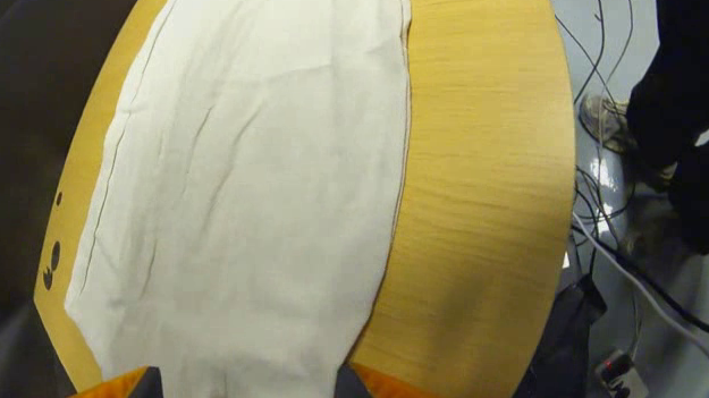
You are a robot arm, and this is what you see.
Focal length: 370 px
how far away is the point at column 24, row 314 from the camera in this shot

Close to 457 mm.

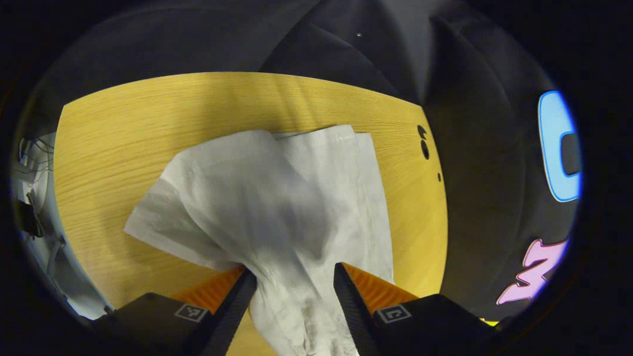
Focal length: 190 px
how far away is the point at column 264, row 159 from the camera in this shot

Close to 141 mm.

